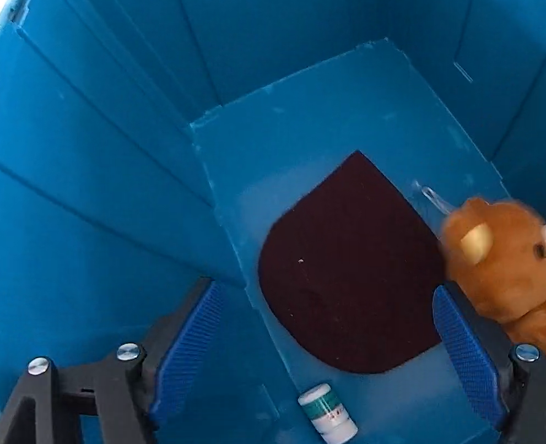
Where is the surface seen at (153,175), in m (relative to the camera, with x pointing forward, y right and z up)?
(0.268, -0.100, 0.037)

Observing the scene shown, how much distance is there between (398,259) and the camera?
304 mm

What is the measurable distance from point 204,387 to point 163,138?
0.239 m

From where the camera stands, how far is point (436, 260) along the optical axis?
0.975 feet

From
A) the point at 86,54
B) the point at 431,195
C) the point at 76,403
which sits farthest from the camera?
the point at 431,195

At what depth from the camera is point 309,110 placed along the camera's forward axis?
1.308ft

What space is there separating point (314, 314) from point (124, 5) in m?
0.353

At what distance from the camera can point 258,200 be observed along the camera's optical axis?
14.87 inches

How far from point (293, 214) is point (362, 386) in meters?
0.189

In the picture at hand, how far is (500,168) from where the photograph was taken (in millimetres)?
312

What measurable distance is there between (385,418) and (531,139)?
0.308 meters

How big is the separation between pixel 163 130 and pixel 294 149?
151 mm

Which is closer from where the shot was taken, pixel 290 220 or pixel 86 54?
pixel 86 54

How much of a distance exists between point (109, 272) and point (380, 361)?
0.246 meters

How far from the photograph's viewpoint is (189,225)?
0.297 meters

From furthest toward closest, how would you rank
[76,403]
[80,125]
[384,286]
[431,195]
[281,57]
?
[281,57] > [431,195] > [384,286] > [80,125] > [76,403]

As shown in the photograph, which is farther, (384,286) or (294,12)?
(294,12)

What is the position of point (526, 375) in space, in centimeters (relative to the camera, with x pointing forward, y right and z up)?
(5.8, 5.8, -3.9)

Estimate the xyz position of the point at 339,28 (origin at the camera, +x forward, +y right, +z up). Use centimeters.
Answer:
(37.6, 7.8, 24.6)

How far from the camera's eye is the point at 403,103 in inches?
14.70

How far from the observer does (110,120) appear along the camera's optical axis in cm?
22.9

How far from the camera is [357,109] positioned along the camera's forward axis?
1.262 ft

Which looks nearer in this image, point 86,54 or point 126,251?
point 126,251
